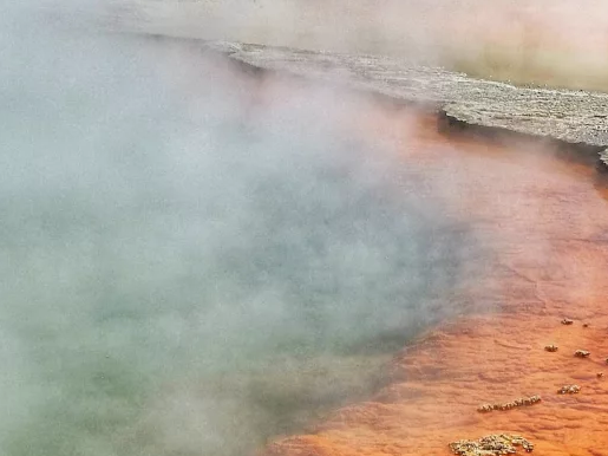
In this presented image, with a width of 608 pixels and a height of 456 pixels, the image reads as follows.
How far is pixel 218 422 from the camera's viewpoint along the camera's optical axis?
3.83 meters

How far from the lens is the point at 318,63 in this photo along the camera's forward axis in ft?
28.5

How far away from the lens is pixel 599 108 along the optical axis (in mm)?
7208

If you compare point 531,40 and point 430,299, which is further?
point 531,40

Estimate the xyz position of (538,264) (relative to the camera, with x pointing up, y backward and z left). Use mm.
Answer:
(-167, -4855, -1093)

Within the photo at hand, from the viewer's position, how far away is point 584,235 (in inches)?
203

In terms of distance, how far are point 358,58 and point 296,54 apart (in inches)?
20.6

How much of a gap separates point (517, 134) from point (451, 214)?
1255 millimetres

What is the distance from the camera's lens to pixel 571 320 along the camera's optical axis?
425 cm

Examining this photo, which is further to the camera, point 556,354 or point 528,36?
point 528,36

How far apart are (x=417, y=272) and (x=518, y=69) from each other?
468 centimetres

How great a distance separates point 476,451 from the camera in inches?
131

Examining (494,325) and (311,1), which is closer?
(494,325)

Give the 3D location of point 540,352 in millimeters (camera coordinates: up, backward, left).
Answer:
(-478, -3995, -909)

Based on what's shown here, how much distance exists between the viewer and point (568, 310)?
4360mm

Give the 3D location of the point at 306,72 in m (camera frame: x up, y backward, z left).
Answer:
(1.21, -8.39, -0.02)

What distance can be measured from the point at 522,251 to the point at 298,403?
5.30ft

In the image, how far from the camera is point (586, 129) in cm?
663

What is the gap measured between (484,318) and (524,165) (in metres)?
2.18

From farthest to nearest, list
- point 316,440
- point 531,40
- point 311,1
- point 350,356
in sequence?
point 311,1 > point 531,40 > point 350,356 > point 316,440

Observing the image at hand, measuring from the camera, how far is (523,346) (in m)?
4.06

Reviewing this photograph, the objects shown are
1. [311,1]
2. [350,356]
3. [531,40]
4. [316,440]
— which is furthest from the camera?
[311,1]

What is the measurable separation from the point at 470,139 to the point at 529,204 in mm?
1264
